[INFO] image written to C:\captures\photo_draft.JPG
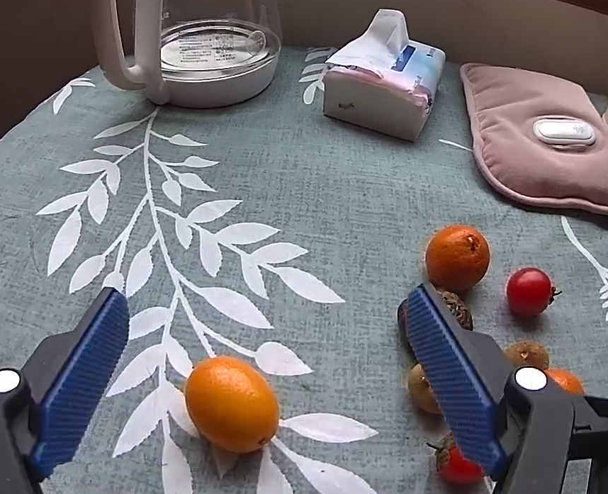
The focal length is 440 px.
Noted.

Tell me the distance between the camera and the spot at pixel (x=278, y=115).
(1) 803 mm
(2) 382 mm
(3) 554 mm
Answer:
(2)
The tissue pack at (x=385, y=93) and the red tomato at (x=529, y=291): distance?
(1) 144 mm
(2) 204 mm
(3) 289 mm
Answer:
(2)
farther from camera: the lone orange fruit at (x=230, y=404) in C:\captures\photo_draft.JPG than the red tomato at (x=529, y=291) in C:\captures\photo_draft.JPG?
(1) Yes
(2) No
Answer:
(2)
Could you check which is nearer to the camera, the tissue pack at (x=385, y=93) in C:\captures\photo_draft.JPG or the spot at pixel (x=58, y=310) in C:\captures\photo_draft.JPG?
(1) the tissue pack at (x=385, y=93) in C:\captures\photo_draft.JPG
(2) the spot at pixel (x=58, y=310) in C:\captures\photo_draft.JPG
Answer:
(2)
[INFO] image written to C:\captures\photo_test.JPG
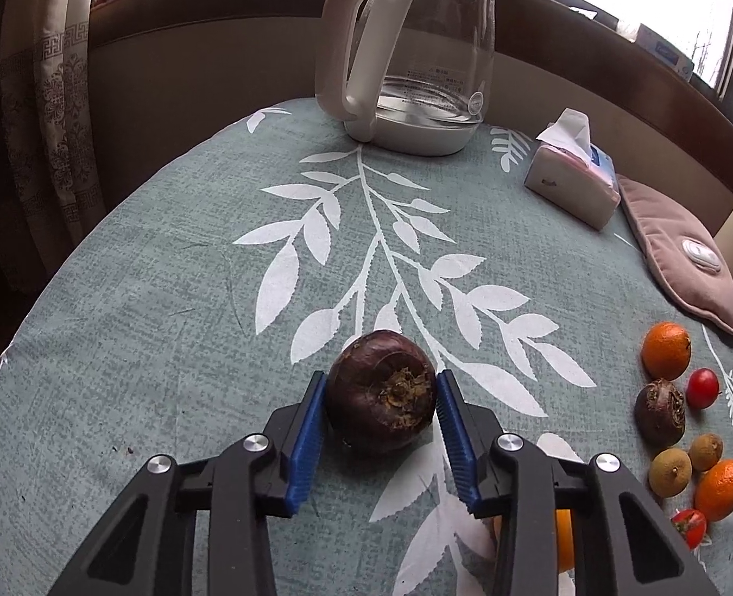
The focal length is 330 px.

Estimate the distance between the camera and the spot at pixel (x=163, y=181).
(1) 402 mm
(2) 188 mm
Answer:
(2)
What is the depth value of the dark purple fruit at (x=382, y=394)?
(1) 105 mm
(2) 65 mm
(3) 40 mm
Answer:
(1)
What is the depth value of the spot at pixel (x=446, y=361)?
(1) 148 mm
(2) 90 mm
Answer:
(1)
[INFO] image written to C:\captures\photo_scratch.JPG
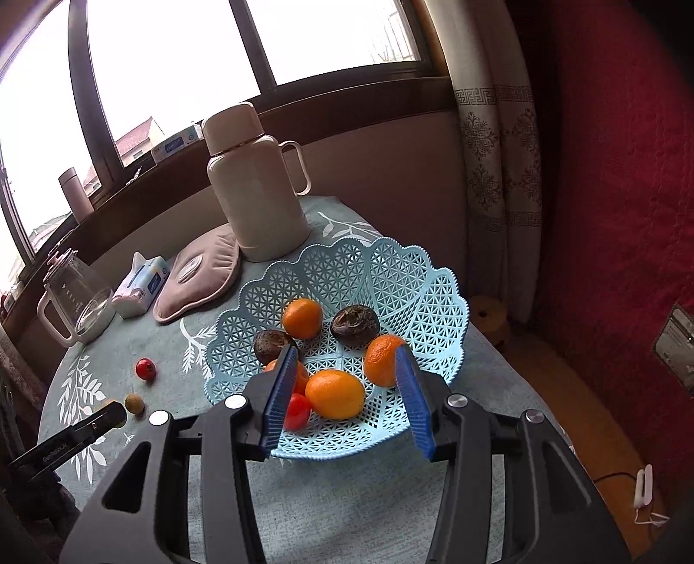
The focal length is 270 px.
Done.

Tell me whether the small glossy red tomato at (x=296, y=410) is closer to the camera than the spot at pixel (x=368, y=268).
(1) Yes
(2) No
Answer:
(1)
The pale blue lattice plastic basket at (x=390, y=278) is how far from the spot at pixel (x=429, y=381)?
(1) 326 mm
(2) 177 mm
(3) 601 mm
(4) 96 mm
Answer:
(2)
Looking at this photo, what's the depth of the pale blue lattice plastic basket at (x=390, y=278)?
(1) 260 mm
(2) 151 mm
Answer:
(1)
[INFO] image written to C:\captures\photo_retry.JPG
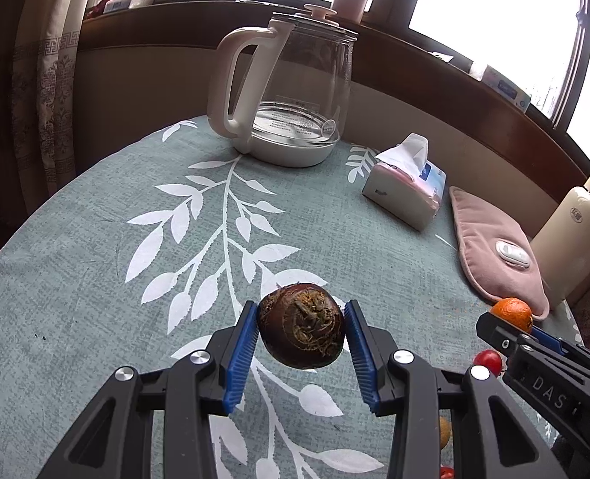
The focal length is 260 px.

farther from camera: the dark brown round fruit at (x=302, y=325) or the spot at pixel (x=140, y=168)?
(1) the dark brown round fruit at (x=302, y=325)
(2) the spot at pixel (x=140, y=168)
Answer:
(2)
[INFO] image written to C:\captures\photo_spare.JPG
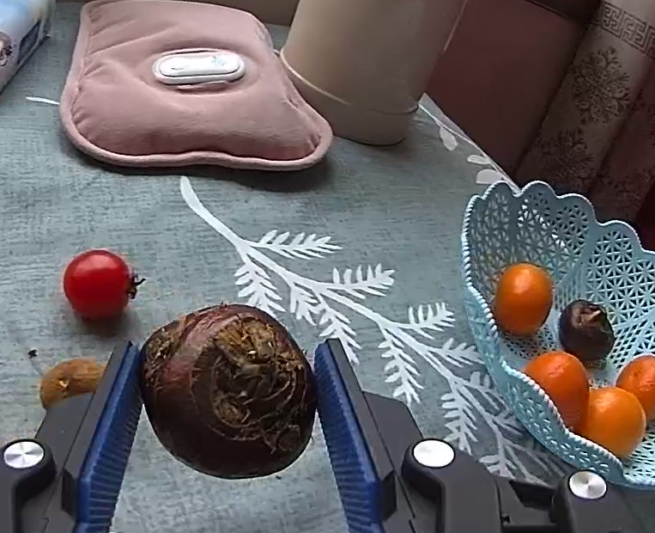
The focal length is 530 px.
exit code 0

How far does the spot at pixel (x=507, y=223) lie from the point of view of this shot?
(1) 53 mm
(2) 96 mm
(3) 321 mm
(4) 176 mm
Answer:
(3)
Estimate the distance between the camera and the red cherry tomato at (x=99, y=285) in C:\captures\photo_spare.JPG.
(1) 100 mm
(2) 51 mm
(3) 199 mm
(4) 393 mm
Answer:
(3)
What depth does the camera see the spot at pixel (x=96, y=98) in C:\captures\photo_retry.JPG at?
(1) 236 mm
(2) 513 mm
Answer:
(2)
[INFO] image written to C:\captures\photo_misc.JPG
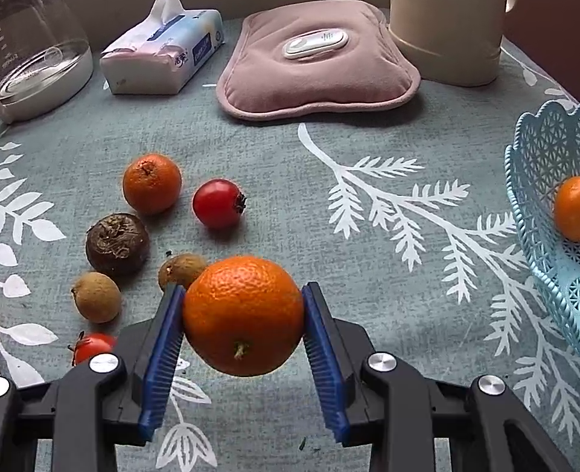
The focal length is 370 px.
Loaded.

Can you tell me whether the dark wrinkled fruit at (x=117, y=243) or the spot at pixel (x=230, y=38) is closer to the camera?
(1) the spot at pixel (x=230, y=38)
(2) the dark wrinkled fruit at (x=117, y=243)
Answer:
(2)
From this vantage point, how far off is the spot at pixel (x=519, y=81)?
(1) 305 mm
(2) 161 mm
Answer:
(1)
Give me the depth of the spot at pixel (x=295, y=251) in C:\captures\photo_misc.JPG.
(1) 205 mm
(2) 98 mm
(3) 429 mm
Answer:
(1)
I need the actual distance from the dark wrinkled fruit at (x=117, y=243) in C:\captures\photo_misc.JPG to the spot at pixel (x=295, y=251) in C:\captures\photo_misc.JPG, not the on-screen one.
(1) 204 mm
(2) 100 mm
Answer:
(2)
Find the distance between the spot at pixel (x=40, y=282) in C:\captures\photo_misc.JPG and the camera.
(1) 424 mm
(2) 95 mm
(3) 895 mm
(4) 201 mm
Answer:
(4)
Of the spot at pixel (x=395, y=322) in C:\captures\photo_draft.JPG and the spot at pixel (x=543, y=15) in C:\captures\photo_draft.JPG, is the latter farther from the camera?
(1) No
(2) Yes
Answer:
(2)
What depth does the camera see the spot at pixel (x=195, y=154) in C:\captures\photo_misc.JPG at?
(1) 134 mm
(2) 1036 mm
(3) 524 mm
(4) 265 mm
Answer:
(4)
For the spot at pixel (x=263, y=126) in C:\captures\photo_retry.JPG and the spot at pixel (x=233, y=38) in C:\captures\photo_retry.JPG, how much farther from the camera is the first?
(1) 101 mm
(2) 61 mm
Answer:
(1)
